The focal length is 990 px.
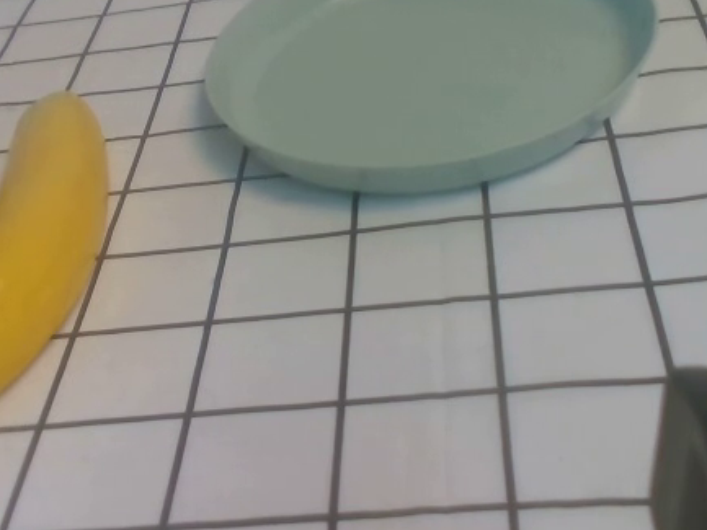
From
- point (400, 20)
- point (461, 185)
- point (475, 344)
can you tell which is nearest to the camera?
point (475, 344)

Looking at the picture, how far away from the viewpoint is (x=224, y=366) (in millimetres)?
353

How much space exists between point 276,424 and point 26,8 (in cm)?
41.6

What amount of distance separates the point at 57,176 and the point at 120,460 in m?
0.13

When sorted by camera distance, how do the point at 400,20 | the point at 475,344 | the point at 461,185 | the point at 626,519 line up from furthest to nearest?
1. the point at 400,20
2. the point at 461,185
3. the point at 475,344
4. the point at 626,519

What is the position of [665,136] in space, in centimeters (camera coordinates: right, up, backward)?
(12.9, 5.3, -41.0)

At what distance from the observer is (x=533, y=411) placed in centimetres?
31.2

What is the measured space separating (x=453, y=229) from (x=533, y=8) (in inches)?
6.86

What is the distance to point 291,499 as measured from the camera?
0.995ft

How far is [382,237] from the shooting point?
15.44 inches

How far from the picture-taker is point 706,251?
0.35 metres

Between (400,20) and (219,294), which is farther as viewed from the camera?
(400,20)

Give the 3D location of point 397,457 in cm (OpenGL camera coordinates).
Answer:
(1.4, -6.0, -30.8)

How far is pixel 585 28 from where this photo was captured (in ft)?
1.58

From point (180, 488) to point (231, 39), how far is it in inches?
10.63

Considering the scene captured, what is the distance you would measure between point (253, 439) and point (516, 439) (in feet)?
0.28

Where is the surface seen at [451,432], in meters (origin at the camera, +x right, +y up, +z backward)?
(0.031, -0.053, -0.312)

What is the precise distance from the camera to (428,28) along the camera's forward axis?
51.2 cm

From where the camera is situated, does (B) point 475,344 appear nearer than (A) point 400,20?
Yes

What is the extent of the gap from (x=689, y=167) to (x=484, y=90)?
0.346 feet

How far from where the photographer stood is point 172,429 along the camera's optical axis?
334 mm

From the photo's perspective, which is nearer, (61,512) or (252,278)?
(61,512)

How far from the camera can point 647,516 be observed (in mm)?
278
